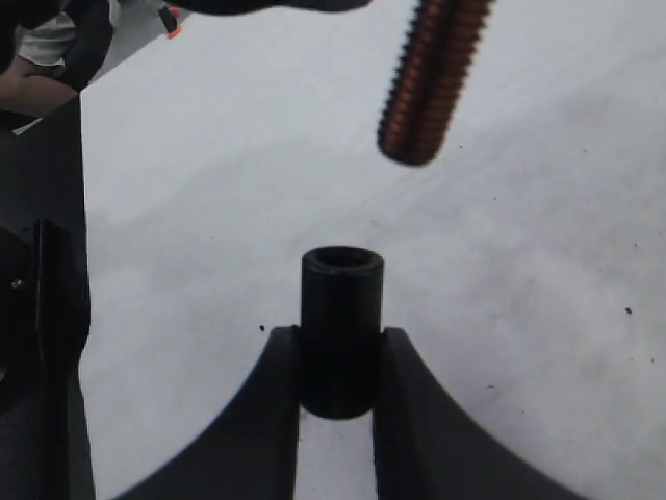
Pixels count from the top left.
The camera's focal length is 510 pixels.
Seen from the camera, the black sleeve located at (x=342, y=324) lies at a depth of 0.104m.
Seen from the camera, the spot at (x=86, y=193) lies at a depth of 0.456m.
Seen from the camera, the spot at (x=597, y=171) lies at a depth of 0.254m.
